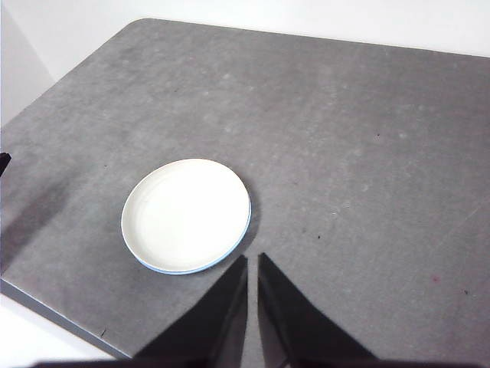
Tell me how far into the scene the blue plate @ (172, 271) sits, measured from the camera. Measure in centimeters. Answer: Approximately 48.9 centimeters.
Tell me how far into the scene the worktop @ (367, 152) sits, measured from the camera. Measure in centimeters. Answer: Approximately 59.7 centimeters.
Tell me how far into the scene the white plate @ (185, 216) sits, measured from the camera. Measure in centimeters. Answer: Approximately 55.5 centimeters.
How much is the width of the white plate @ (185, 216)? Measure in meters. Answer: Approximately 0.202 meters.
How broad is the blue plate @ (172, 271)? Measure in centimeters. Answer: Approximately 20.2 centimeters.
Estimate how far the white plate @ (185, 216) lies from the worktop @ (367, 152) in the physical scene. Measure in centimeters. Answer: Approximately 32.6 centimeters.
